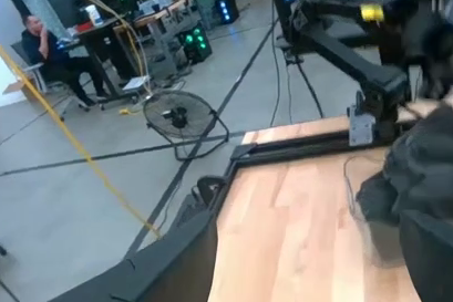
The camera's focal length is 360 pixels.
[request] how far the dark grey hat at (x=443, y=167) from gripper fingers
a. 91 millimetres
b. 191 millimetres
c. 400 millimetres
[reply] c. 400 millimetres
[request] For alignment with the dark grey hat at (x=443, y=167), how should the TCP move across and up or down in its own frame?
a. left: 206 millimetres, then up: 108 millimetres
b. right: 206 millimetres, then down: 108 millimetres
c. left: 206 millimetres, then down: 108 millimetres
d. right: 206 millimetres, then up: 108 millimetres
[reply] b. right: 206 millimetres, then down: 108 millimetres
